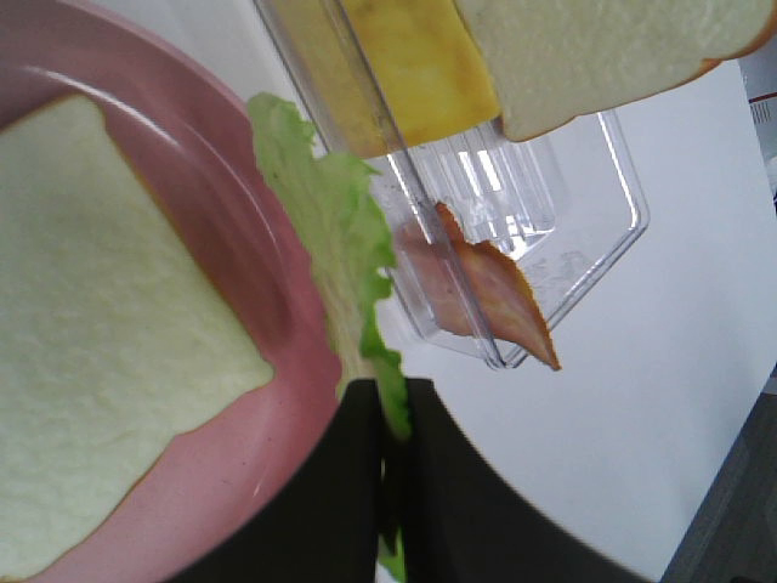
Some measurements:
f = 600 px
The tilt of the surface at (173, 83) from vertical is 39 deg.
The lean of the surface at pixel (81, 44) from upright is 49 deg.
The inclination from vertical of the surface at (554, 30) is 16 deg.
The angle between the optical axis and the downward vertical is 38 deg.
